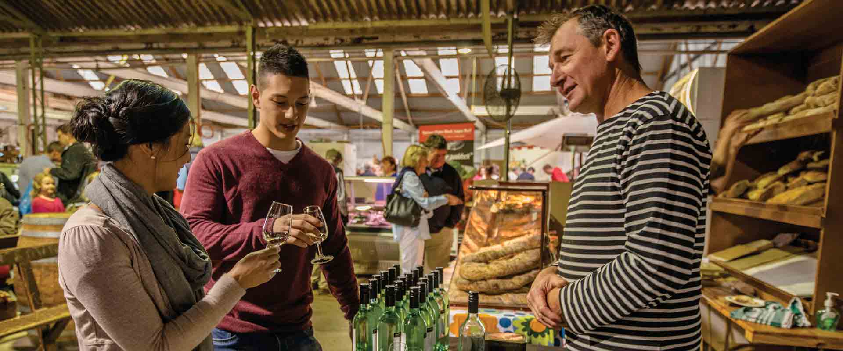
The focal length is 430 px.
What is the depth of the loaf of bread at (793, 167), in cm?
261.3
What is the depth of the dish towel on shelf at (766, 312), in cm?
213.3
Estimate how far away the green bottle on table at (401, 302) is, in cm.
145.9
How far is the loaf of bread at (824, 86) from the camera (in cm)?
220.2
